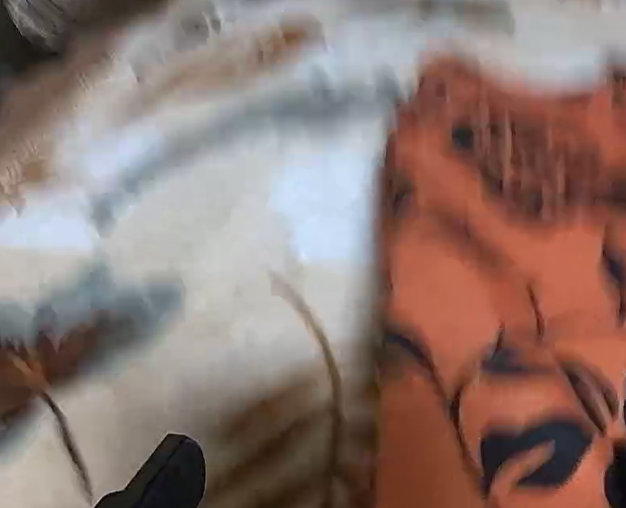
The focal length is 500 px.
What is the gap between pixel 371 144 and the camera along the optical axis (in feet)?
0.823

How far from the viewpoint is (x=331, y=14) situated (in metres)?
0.411

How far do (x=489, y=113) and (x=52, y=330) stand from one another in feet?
0.705

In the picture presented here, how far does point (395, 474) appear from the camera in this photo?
0.329 feet

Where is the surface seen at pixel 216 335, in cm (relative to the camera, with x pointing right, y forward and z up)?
(-3.6, 17.8, -2.9)

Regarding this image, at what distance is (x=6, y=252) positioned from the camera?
0.263m

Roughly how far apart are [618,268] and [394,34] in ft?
0.936

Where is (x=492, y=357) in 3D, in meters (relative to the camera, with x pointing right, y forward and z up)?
(0.044, 0.115, -0.026)

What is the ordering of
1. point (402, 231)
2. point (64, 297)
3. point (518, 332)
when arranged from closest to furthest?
point (518, 332), point (402, 231), point (64, 297)

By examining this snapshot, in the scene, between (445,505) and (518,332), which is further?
(518,332)

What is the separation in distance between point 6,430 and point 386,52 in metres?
0.321

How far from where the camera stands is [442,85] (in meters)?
0.224

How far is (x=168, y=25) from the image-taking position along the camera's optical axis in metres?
0.490

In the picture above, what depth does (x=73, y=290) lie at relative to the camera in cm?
21.5

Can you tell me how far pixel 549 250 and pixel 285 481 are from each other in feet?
0.358

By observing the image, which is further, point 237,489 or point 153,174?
point 153,174

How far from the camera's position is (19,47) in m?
0.744

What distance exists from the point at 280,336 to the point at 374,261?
1.89 inches

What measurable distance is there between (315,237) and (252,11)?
13.62 inches

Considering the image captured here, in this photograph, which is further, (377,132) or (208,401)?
(377,132)

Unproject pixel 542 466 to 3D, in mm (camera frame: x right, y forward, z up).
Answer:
(48, 91, -46)

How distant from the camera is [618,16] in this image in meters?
0.351

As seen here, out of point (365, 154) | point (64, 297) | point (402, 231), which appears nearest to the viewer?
point (402, 231)
